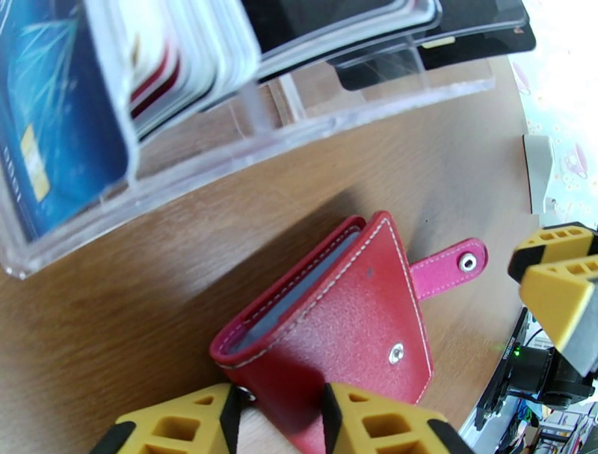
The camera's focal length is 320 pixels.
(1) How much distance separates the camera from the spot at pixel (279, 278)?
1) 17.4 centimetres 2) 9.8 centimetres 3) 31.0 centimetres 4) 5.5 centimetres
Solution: 2
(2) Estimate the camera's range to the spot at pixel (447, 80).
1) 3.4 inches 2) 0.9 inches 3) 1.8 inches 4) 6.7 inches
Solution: 4
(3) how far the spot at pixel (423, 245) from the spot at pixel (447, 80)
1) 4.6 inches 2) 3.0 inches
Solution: 1
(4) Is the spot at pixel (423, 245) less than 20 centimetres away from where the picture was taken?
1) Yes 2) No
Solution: 1
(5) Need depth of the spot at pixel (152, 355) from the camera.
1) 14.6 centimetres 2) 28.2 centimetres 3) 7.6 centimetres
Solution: 3
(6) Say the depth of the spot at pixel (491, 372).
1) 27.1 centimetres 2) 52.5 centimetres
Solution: 1
